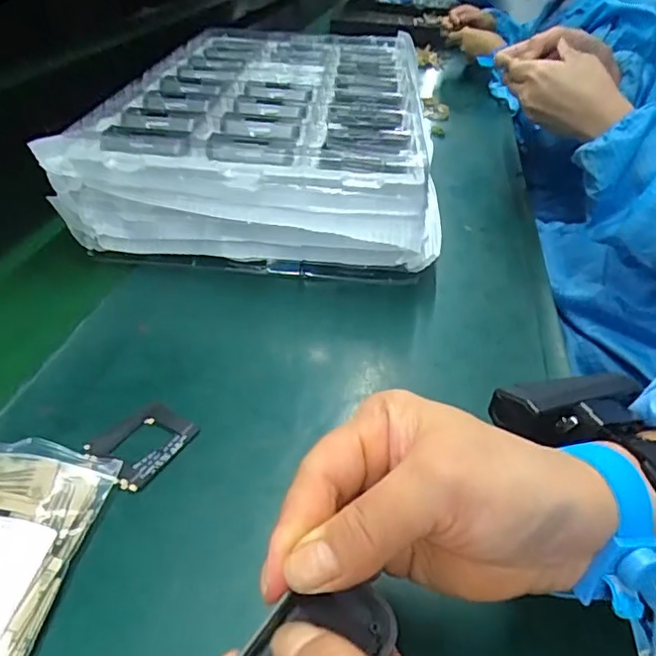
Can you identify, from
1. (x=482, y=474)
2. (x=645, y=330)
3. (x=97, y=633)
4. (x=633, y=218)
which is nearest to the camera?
(x=482, y=474)

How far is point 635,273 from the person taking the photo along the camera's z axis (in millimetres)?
597

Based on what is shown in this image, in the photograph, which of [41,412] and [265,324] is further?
[265,324]

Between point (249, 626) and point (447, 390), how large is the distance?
0.190 meters

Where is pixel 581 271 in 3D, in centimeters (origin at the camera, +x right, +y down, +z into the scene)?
(30.8, -6.9, 66.9)

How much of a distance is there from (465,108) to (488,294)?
0.584 m

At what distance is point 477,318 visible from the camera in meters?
0.445

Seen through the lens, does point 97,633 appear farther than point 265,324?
No

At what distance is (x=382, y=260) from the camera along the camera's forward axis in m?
0.468

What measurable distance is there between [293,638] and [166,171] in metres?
0.373

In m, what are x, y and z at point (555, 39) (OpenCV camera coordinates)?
(0.260, -0.330, 0.629)

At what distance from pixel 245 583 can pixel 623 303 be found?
1.680ft

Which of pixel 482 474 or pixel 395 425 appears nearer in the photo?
pixel 482 474

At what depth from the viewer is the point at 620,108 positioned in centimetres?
53.4

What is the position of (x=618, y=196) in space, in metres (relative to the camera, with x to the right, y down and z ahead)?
(0.282, -0.127, 0.533)

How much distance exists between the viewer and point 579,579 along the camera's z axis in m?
0.208

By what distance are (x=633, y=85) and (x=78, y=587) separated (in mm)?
768

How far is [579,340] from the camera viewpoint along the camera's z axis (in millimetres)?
648

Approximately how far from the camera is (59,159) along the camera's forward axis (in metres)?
0.446

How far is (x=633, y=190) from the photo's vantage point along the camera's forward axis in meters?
0.521

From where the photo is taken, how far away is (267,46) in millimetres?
804

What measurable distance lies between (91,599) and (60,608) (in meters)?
0.013

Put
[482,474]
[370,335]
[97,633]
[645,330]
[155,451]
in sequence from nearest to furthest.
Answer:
[482,474] < [97,633] < [155,451] < [370,335] < [645,330]
